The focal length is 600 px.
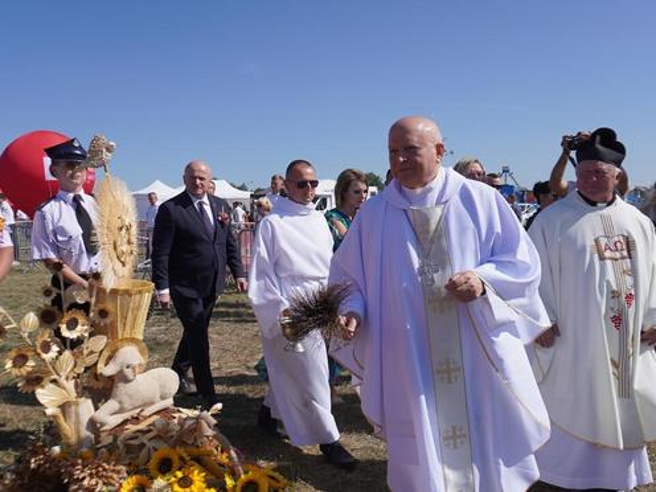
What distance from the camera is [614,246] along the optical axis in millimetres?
3602

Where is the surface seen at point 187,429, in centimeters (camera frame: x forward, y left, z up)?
(312, 73, -96)

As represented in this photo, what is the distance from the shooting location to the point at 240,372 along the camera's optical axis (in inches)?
274

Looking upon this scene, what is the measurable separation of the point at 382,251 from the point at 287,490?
190 centimetres

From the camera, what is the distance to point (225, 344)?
832cm

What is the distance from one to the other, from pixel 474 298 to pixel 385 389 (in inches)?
25.3

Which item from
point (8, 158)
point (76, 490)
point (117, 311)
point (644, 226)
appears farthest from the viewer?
point (8, 158)

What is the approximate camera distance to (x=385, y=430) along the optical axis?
2.94m

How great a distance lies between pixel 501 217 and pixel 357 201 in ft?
7.72

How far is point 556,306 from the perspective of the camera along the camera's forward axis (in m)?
3.69

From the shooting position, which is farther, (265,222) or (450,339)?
(265,222)

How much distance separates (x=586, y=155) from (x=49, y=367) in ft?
10.7

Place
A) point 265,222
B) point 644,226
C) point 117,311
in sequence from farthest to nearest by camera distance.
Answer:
point 265,222
point 644,226
point 117,311

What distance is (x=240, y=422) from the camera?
208 inches

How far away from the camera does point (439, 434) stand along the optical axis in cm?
281

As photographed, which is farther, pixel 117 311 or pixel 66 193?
pixel 66 193

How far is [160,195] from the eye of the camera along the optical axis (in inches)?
1042

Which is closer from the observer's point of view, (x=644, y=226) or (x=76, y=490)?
(x=76, y=490)

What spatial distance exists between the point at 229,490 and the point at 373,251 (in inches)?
53.3

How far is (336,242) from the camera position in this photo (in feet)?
16.9

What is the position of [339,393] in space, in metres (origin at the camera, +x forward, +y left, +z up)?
(6.09, -0.12, -1.51)

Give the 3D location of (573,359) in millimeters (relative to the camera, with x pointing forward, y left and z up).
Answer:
(3614, -1494, -689)

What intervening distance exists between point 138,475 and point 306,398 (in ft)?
5.62
